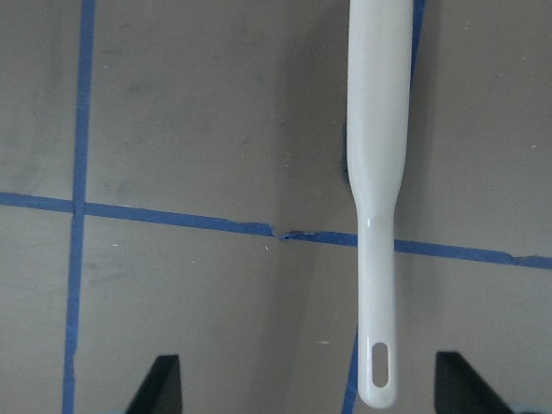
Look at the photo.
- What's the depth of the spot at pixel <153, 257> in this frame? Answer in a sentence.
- Measured from the camera, the spot at pixel <153, 257> is 0.347 m away.
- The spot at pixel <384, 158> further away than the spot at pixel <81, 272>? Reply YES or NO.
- NO
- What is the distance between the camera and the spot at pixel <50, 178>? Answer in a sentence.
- The range from the camera to the spot at pixel <50, 178> is 0.336 m.
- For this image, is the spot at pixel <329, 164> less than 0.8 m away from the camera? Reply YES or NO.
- YES
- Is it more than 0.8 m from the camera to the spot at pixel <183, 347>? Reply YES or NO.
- NO
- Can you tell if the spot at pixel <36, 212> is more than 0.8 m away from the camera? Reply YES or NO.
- NO
